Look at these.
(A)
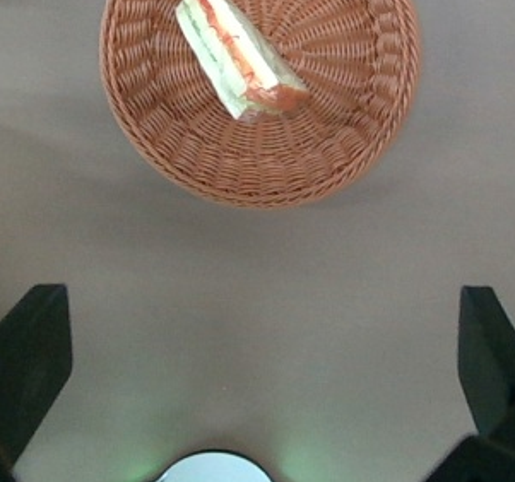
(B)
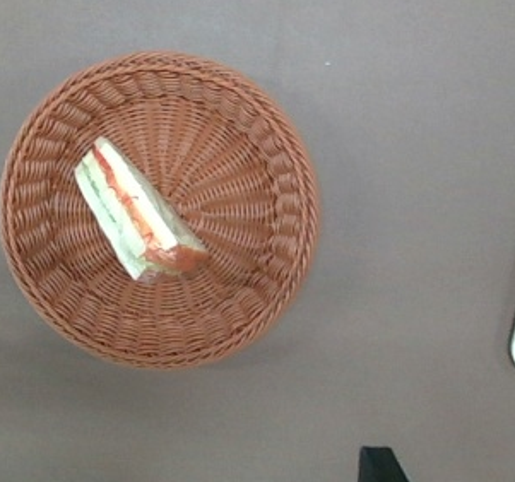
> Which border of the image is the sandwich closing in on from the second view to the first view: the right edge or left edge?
right edge
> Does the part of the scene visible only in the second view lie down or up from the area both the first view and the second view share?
up
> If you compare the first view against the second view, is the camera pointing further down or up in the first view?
down
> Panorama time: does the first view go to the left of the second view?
yes
